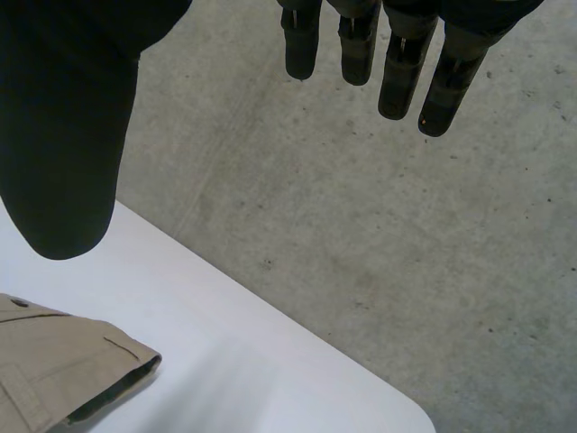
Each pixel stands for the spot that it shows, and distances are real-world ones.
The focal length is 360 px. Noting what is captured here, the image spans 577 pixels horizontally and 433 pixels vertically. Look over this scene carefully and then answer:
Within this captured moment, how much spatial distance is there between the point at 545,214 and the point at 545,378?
12.28 inches

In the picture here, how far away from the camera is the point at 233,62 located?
2.326ft

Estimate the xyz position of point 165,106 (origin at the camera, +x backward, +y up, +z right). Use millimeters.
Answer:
(-752, 227, -255)

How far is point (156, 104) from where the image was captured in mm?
755

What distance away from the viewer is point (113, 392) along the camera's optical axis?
372 millimetres

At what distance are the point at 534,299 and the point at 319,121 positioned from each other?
518 mm

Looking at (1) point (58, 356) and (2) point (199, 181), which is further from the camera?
(2) point (199, 181)

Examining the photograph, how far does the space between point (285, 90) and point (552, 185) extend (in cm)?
51.2

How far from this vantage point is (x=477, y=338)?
2.228 ft

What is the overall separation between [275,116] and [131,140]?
329 mm

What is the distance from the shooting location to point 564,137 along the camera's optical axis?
605 mm

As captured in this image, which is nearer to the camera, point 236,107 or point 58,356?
point 58,356

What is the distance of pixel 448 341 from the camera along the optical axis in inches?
27.23

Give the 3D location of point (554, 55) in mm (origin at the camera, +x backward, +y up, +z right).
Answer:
(-594, 267, 453)

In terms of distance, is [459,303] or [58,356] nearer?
[58,356]

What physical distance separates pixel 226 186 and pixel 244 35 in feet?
0.987

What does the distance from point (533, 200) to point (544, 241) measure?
7.6cm

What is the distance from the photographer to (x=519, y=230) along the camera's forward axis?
2.091 ft

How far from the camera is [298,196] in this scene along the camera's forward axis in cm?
71.7

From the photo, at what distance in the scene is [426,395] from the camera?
0.716m

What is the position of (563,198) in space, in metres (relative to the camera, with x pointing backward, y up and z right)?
(-0.616, 0.026, 0.488)
